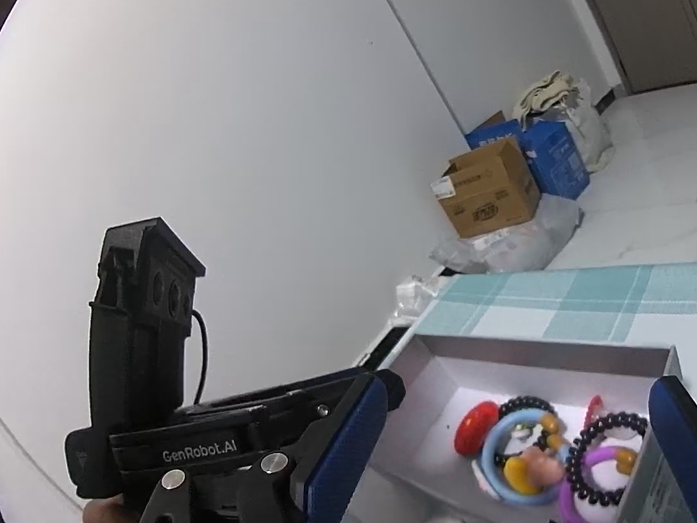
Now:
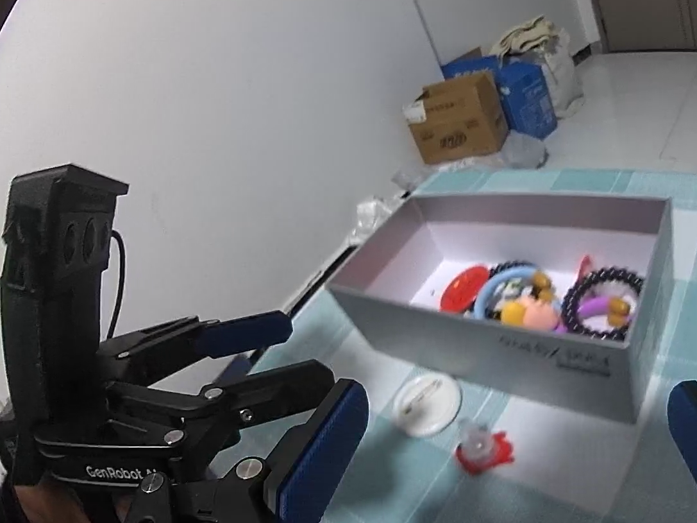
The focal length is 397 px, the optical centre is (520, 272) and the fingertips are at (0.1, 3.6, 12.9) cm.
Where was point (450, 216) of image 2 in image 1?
[456, 353]
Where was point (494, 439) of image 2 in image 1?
out of view
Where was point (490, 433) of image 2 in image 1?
out of view
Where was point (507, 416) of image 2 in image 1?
out of view
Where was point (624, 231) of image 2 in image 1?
[630, 375]
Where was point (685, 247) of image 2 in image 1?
out of view
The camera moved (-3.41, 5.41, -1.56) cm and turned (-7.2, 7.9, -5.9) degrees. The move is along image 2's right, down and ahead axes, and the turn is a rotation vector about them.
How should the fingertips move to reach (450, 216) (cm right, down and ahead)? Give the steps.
Match in image 1: (456, 353)
Lens distortion: small
Corrected for the turn = (456, 353) rotated by (7.2, -7.9, 5.9) degrees = (394, 294)
Parallax in y = 294 − 216 = 78 px
Pixels from centre = 294 − 272 = 22 px
Depth = (focal length × move down − pixels from centre × move ahead) ÷ parallax = (397 × 5.41 − 22 × (-1.56)) ÷ 78 = (2147.77 − (-34.32)) ÷ 78 = 2182.09 ÷ 78 = 28.0 cm
Right of the camera = (x − centre x) × depth ÷ focal length = (450 − 520) × 28.0 ÷ 397 = -4.9 cm
Down from the camera = (y − centre y) × depth ÷ focal length = (216 − 272) × 28.0 ÷ 397 = -3.9 cm
Offset = (right, down, depth) − fingertips = (-4.9, -3.9, 28.0) − (0.1, 3.6, 12.9) = (-5.0, -7.5, 15.1) cm
Between the fingers? no
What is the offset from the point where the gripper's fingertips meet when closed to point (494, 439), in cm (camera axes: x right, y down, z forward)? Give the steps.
Match in image 1: out of view, so can't triangulate
Estimated depth ≈ 17.3 cm
Right of the camera ≈ -1.2 cm
Down from the camera ≈ 7.8 cm
Offset = (right, down, depth) − fingertips = (-1.2, 7.8, 17.3) − (0.1, 3.6, 12.9) = (-1.3, 4.2, 4.4) cm
Between the fingers? no
